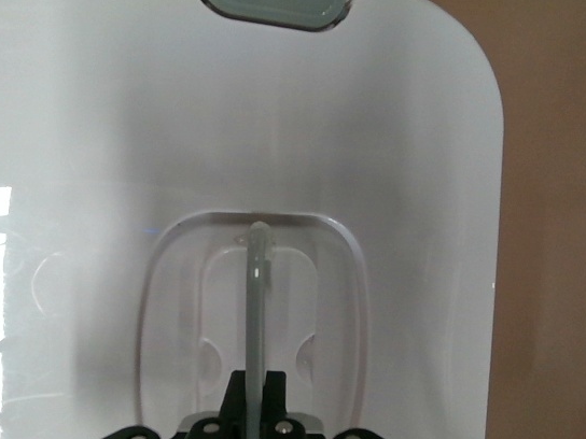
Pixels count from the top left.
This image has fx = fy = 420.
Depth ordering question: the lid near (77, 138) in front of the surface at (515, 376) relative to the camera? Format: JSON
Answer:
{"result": true}
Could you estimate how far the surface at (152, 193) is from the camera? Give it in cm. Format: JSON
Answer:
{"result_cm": 18.9}
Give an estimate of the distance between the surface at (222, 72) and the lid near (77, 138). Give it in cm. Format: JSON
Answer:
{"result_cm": 7.1}
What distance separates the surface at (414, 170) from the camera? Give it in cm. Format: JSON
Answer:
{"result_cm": 22.1}
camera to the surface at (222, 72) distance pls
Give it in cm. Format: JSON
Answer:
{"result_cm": 19.7}
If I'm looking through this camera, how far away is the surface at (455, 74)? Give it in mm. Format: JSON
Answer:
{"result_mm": 225}
